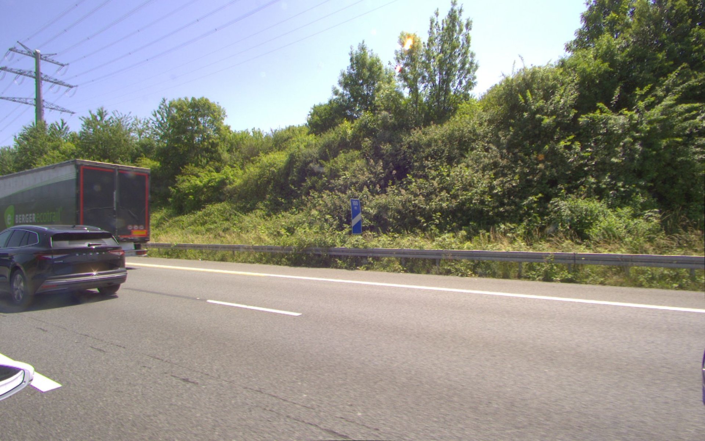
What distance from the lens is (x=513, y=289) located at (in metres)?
9.01

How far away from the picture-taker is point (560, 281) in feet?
33.5

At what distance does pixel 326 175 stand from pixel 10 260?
621 inches

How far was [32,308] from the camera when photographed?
273 inches

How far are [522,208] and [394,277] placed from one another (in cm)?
657

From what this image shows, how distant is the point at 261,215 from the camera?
23.1m

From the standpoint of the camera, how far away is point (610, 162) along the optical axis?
13.8 metres

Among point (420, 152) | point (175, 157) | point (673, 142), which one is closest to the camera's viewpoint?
point (673, 142)

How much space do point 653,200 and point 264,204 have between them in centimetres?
2000

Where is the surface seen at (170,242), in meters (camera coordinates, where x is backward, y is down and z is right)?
(-22.26, 0.91, -11.23)

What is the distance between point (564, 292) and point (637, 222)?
4.68 metres

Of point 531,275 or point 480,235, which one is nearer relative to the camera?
point 531,275

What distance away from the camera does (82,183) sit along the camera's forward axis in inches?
492

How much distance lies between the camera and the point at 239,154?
109 ft

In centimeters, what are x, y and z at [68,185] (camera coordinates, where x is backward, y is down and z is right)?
(-1290, -143, -1017)

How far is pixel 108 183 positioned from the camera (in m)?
13.1

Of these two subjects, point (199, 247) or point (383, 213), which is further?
point (199, 247)

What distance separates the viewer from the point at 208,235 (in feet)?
74.1

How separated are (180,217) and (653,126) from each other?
91.0 feet

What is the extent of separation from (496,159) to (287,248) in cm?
991

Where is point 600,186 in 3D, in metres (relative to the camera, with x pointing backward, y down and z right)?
(-13.47, -1.44, 9.27)

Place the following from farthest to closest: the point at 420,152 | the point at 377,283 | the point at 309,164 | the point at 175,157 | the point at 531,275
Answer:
the point at 175,157
the point at 309,164
the point at 420,152
the point at 531,275
the point at 377,283

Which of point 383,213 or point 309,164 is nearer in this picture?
point 383,213
